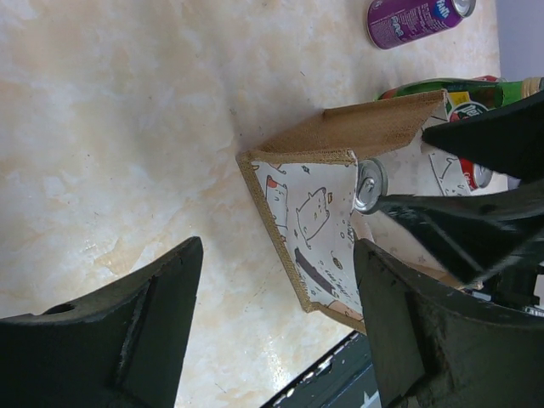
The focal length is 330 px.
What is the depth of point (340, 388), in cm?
47.1
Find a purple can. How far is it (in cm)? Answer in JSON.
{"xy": [397, 21], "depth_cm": 39.8}
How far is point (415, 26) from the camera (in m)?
0.389
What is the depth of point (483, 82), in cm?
36.8
